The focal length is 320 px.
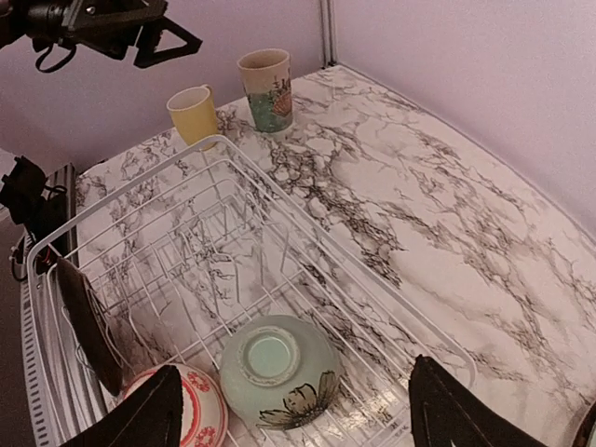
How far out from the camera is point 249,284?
39.0 centimetres

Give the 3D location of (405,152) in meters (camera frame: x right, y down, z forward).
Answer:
(0.196, -0.118, 0.517)

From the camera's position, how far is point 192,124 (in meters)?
0.52

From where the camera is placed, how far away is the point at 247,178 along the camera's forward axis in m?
0.51

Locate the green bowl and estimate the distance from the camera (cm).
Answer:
[280, 368], 24.1 cm

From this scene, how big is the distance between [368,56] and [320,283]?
1.925ft

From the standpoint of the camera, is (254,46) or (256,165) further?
(254,46)

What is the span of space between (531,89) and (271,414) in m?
0.56

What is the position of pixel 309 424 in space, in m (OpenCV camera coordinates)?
(0.019, 0.202, 0.277)

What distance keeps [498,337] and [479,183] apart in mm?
255

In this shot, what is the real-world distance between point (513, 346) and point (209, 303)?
1.217 ft

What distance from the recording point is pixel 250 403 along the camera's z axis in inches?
9.47

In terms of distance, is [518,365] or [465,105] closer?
[518,365]

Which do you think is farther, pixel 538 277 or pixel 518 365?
pixel 538 277

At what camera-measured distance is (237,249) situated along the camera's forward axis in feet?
1.40

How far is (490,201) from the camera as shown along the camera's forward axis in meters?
0.43

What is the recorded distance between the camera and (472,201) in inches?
17.08

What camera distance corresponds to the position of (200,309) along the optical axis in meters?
0.37
